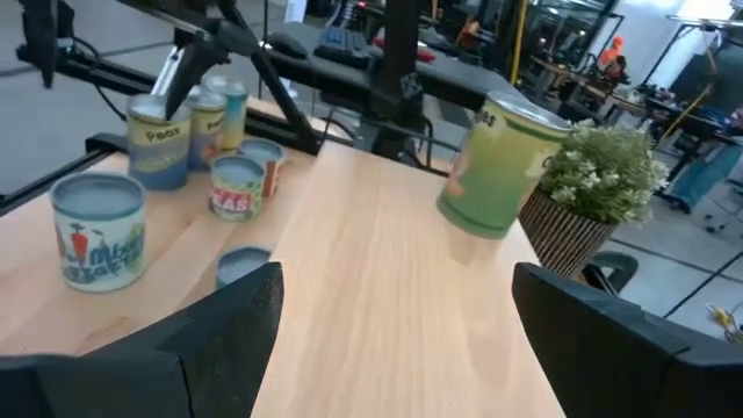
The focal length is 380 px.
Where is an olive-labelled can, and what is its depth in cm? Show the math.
Location: (517, 134)
Opposite edges: (462, 147), (535, 186)
Apparent size = sqrt((535 - 462)^2 + (186 - 147)^2) = 83 px
Actual size: about 6.4 cm
Distance from the camera = focal length * actual size / apparent size = 380 * 6.4 / 83 = 29.3 cm
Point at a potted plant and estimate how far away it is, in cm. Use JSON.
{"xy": [601, 179], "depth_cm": 47.5}
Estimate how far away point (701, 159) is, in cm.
381.4
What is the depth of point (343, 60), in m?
1.048
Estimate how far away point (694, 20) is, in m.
4.022
